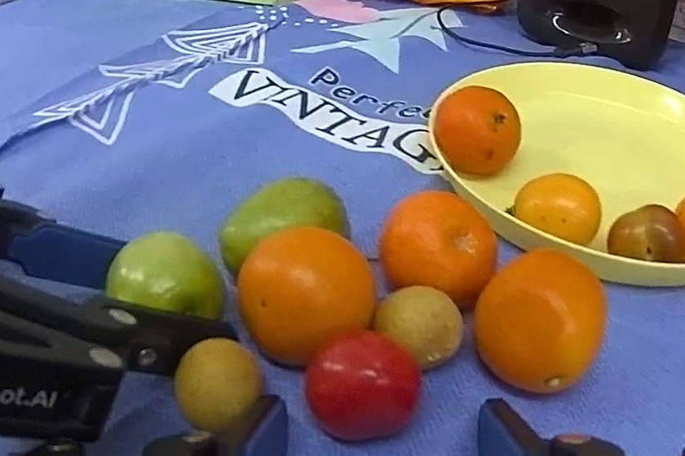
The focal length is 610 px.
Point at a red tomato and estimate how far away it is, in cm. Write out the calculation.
Pixel: (363, 387)
Edge pixels: (304, 395), (422, 377)
Span in pixels = sqrt((422 - 304)^2 + (395 - 377)^2) = 119 px
Physical span: about 3.2 cm
Distance from the camera = focal length * physical span / span in pixels = 610 * 3.2 / 119 = 16.4 cm
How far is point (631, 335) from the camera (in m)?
0.205
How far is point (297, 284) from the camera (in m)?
0.174
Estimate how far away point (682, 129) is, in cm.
32.3
